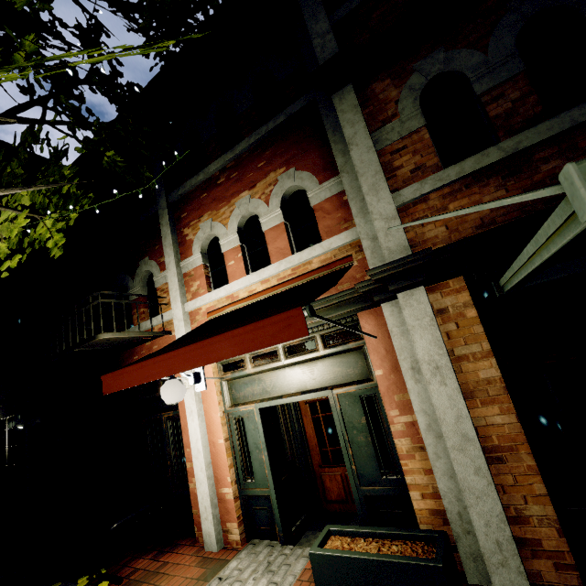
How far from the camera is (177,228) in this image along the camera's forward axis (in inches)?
248

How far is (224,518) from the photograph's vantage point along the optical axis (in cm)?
497

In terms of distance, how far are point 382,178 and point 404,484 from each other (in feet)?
12.7

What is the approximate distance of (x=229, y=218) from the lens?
5559 mm

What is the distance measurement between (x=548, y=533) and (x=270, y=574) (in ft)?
10.9

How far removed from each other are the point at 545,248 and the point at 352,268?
9.60 ft

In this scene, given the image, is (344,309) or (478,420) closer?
(478,420)

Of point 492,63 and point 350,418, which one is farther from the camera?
point 350,418

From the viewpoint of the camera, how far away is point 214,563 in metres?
4.52

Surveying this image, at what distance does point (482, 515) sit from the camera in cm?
274

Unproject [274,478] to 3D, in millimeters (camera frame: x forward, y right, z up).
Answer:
(4742, -304, -3001)

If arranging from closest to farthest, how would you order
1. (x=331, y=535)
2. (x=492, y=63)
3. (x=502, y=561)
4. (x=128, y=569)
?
(x=502, y=561) → (x=492, y=63) → (x=331, y=535) → (x=128, y=569)

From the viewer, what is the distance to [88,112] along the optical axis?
12.3 feet

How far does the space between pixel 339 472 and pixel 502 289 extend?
14.1 feet

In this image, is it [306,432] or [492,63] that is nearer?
[492,63]

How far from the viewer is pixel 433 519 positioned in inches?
136

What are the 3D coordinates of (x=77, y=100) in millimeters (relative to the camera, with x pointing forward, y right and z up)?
(3621, -2665, 2382)

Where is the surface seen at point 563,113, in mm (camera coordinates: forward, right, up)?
(2762, 2550, 1696)

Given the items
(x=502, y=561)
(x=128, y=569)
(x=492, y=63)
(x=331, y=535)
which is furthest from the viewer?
(x=128, y=569)

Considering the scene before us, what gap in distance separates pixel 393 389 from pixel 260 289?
8.48 ft

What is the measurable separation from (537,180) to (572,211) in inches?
103

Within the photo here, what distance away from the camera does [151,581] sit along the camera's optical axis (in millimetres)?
4441

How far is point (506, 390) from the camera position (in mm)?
2854
